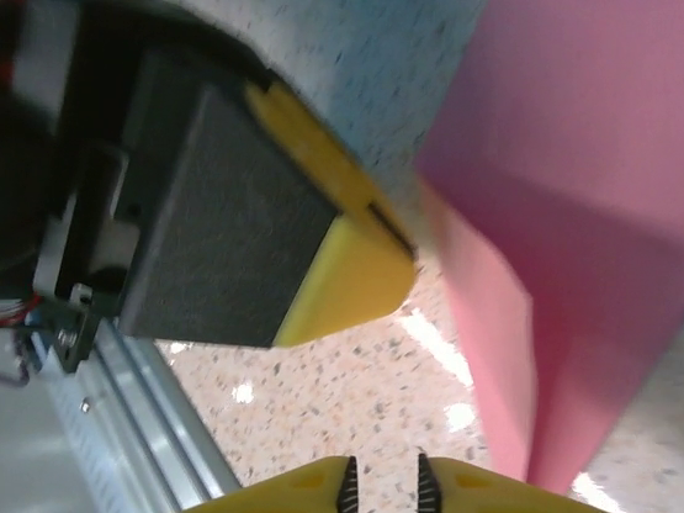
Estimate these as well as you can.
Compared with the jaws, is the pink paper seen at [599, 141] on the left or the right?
Should be right.
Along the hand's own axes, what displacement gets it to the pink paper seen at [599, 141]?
Shift 5.8 centimetres to the right, 5.3 centimetres up and 6.9 centimetres forward.
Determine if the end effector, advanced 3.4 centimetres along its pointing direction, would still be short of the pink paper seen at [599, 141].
yep
